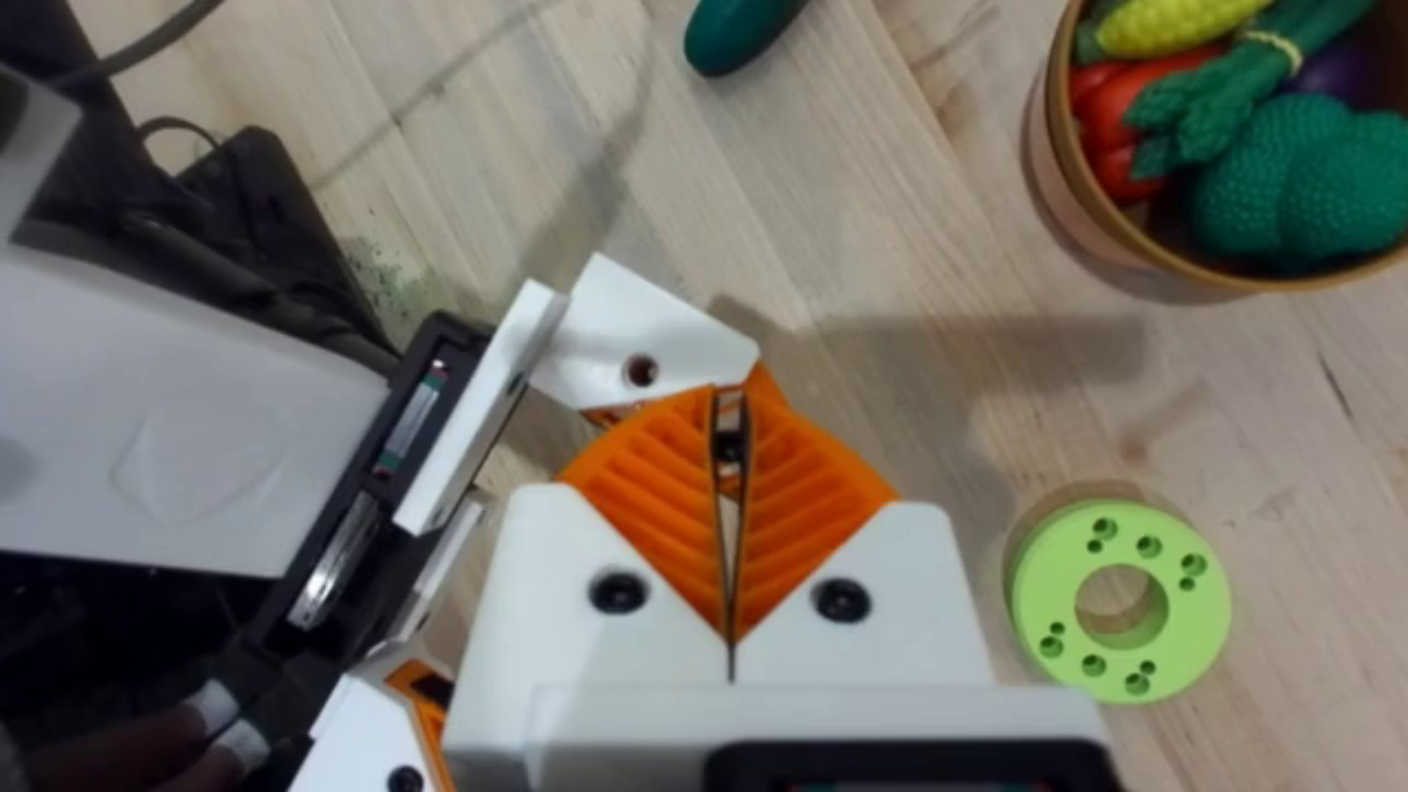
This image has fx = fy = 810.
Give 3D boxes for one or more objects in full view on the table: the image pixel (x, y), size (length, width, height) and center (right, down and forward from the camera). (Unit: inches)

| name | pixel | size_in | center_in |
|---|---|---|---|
| lime green ring | [1184, 628] | [3.5, 3.3, 0.8] | [7.1, 3.5, 13.9] |

